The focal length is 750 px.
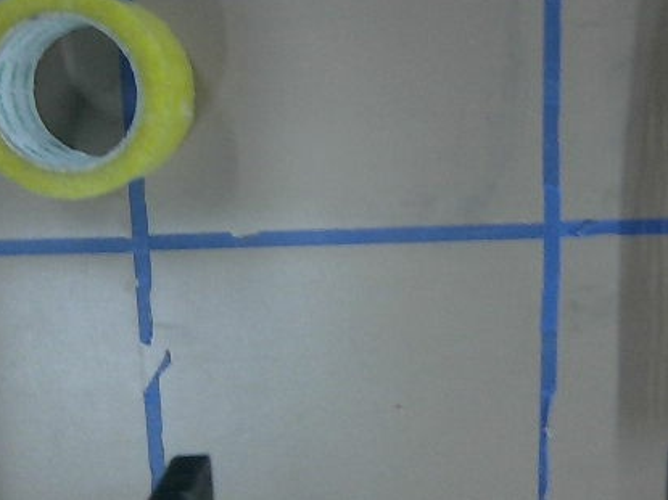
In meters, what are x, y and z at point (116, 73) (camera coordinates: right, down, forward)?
(-0.125, -0.102, 0.432)

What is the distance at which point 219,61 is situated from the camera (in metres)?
0.43

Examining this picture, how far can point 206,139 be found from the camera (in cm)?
43.6

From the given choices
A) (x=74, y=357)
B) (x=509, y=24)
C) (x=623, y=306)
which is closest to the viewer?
(x=509, y=24)

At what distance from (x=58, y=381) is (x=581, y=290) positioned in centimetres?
32.4

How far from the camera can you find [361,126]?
0.43 metres

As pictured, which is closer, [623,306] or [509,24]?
[509,24]

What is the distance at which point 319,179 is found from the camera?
1.432 ft

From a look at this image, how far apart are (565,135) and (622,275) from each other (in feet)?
0.30

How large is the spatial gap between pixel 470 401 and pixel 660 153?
0.19 meters

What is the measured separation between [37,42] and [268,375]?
233 millimetres

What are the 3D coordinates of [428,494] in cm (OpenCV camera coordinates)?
(6.0, 15.4, 47.9)

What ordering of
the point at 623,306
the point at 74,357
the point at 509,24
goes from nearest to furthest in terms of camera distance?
the point at 509,24 < the point at 623,306 < the point at 74,357

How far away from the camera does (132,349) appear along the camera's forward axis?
1.539 ft

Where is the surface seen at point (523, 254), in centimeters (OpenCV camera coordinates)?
(11.3, 0.3, 43.9)

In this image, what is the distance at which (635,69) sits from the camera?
0.41 meters

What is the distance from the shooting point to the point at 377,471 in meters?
0.48

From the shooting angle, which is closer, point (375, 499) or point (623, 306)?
point (623, 306)

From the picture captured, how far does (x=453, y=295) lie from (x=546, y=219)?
0.234ft

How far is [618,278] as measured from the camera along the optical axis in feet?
1.44

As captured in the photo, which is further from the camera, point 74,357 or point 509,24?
point 74,357

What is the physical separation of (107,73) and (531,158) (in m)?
0.25

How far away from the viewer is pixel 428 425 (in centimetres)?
46.8
